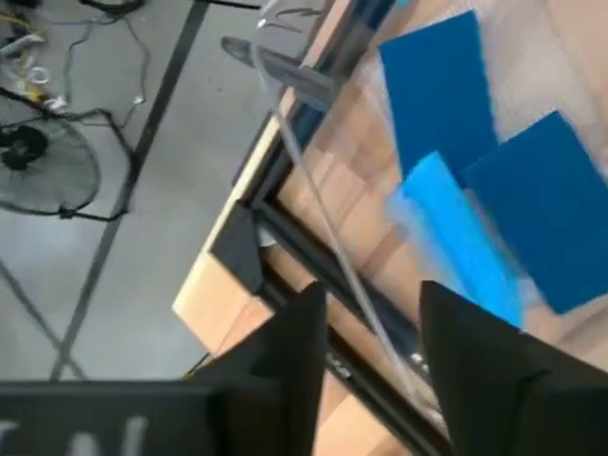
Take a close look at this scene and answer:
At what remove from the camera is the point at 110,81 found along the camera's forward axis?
5.670 feet

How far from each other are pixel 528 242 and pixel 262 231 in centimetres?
20.4

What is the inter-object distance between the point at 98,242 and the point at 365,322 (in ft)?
6.322

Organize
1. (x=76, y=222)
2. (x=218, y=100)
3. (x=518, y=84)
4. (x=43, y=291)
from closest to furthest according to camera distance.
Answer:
(x=518, y=84) < (x=218, y=100) < (x=76, y=222) < (x=43, y=291)

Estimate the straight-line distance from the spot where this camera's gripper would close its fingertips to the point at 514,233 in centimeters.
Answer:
16.3

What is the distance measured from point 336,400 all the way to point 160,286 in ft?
5.184

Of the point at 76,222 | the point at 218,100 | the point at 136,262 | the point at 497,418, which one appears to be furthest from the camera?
the point at 76,222

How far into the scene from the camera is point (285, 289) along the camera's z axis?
13.67 inches

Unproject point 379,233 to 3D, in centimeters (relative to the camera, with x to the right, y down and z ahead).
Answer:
(5.8, 0.4, 30.9)

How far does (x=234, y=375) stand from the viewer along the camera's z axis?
0.061m

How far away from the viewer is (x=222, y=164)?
148.7 cm

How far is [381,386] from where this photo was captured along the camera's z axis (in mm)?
314

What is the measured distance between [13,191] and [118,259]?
0.541 metres

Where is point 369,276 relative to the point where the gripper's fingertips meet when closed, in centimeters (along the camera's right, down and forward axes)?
(3.2, 1.8, 21.1)

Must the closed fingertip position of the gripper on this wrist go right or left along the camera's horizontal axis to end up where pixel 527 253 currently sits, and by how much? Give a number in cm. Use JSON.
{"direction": "right", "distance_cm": 11.2}

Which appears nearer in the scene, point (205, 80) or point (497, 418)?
point (497, 418)

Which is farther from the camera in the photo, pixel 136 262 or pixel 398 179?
pixel 136 262

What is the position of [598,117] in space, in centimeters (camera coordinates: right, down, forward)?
(17.2, -6.5, 22.4)

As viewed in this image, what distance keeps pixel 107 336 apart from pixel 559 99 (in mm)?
2222

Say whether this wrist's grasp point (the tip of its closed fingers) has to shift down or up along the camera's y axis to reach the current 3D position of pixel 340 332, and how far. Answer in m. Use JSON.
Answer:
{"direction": "down", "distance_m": 0.065}

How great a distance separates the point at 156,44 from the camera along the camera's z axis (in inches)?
61.24

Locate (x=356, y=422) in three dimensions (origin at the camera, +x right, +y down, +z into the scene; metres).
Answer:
(0.044, 0.163, 0.338)

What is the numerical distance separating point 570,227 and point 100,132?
75.24 inches

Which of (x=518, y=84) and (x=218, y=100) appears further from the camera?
(x=218, y=100)

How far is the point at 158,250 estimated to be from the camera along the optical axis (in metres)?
1.749

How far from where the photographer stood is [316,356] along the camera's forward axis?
0.083 meters

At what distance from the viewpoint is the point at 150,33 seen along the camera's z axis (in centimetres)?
156.6
